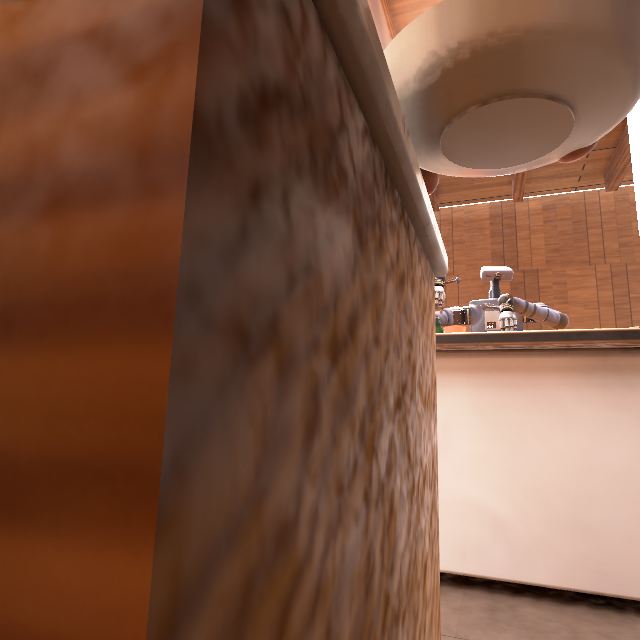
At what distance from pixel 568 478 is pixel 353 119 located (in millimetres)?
1649

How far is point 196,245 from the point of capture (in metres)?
0.142

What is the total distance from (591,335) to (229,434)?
167.6cm

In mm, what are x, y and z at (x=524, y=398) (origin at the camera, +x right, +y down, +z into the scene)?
(732, 281, 1675)

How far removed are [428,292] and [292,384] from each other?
1.593 feet

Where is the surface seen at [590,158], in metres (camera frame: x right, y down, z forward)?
(2.496, -1.490, 4.320)

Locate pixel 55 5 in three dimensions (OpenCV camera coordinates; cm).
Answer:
(-10.1, -12.0, 17.8)

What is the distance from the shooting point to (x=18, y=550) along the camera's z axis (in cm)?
13.5

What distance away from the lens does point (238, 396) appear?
0.531 ft

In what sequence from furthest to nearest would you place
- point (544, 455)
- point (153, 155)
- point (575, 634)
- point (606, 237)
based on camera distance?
point (606, 237)
point (544, 455)
point (575, 634)
point (153, 155)

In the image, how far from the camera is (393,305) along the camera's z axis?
1.383 ft

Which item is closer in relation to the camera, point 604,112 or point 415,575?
point 604,112

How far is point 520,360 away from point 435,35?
5.009ft

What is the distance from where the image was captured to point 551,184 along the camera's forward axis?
482.5 centimetres

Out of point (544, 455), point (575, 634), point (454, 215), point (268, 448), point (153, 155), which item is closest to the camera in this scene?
point (153, 155)

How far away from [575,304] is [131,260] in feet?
18.197

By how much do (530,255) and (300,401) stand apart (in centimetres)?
556.4

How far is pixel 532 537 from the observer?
5.206 feet

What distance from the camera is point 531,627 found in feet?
4.500

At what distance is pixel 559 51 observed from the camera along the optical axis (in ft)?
1.158

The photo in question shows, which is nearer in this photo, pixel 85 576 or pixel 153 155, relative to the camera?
pixel 85 576

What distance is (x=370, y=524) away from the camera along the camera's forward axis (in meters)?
0.318

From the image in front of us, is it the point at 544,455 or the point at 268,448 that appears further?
the point at 544,455
